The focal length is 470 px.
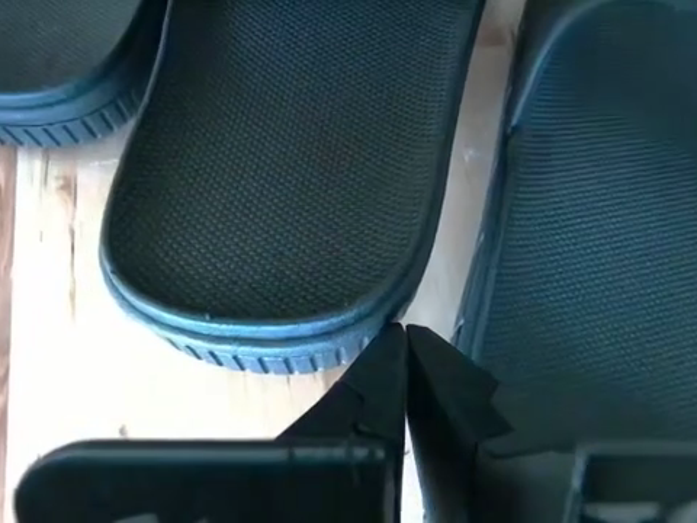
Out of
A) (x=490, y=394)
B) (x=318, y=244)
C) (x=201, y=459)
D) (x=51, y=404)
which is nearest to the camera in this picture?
(x=201, y=459)

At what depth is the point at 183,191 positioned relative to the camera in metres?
0.122

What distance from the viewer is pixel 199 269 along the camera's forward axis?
0.373 feet

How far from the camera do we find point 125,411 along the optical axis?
0.137 metres

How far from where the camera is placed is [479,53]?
180 mm

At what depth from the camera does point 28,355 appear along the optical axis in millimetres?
141

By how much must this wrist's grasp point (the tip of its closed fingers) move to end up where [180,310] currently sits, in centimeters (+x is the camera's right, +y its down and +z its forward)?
(-5.3, -0.9, 0.0)

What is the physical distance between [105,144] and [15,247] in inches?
1.70

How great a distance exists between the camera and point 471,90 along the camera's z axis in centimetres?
17.4

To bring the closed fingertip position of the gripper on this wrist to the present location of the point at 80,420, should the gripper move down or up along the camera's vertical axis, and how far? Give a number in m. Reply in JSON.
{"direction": "down", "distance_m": 0.025}

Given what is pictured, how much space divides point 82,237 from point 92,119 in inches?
1.48

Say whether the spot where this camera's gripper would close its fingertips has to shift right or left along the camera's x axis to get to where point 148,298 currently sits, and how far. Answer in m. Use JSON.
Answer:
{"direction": "left", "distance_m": 0.061}

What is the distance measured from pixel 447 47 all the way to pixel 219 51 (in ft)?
0.214

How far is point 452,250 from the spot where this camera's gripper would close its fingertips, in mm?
55

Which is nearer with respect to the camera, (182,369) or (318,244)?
(318,244)

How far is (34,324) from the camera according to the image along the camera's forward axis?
5.66 inches

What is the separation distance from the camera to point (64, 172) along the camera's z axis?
159mm

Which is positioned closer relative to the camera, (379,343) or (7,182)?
(379,343)

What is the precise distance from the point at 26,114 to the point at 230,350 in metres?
0.100

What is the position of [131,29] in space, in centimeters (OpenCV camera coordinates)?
(-6.7, -7.1, 14.8)

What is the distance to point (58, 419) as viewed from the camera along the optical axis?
13.6 centimetres

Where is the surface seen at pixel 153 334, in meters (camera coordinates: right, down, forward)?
(-0.059, 0.022, 0.144)

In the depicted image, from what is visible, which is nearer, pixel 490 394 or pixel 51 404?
pixel 490 394

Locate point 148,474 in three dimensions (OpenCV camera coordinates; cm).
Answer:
(-1.5, 1.6, 3.5)

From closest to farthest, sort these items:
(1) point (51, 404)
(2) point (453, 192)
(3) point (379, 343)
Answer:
(3) point (379, 343) → (1) point (51, 404) → (2) point (453, 192)

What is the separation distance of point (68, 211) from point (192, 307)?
2.97 inches

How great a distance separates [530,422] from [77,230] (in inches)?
5.79
